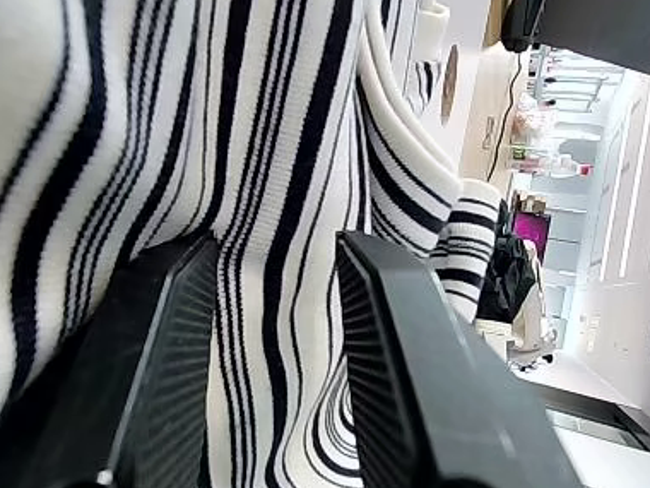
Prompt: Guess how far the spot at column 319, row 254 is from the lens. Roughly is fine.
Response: About 11 centimeters.

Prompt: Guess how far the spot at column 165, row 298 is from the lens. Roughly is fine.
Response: About 7 centimeters.

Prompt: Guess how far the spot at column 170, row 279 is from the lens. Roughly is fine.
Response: About 8 centimeters.

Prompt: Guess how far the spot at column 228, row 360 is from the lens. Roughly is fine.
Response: About 11 centimeters.

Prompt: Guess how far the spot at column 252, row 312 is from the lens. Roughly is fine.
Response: About 11 centimeters.

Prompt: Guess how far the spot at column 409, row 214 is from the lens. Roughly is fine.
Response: About 15 centimeters.

